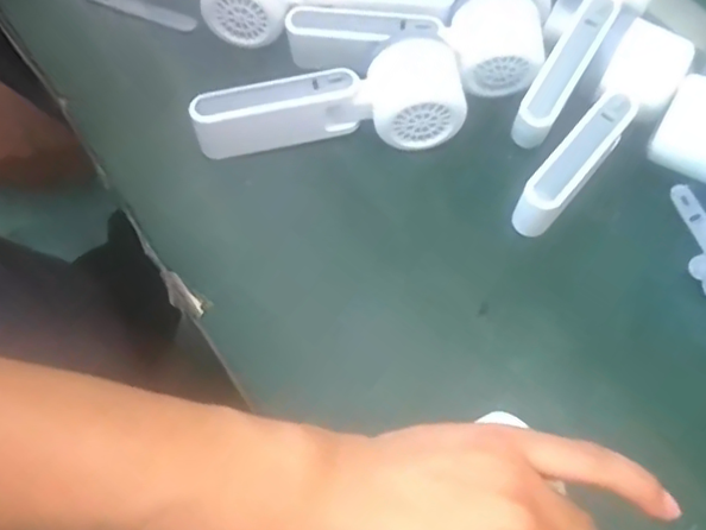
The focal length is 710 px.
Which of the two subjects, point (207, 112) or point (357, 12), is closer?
point (207, 112)

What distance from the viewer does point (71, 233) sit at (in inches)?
43.63

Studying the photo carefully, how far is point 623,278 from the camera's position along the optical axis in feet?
1.397

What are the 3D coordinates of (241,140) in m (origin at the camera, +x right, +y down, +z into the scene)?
(-0.070, -0.078, 0.443)

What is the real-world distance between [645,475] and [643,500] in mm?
10

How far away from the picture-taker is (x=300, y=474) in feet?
0.921

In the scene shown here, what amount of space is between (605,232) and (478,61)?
0.135m

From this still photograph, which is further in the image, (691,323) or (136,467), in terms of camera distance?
(691,323)

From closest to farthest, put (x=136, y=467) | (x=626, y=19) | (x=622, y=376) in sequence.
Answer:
(x=136, y=467)
(x=622, y=376)
(x=626, y=19)

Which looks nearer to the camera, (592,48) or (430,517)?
(430,517)

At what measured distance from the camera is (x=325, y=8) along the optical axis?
476 mm

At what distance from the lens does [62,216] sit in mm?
1106

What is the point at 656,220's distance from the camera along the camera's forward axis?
43.8 cm

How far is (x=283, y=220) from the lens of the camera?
444mm

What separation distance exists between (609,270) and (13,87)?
0.996 meters

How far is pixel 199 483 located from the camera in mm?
270

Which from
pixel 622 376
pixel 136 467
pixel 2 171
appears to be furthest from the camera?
pixel 2 171

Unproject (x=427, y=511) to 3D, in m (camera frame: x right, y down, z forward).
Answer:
(0.028, 0.093, 0.266)

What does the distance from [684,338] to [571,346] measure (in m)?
0.064

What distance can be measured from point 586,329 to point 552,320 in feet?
0.067

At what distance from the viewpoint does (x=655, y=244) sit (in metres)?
0.432

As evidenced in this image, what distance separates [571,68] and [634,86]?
0.135 ft

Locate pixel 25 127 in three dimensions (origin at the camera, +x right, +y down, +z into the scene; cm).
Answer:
(-52.6, -22.0, 113.4)
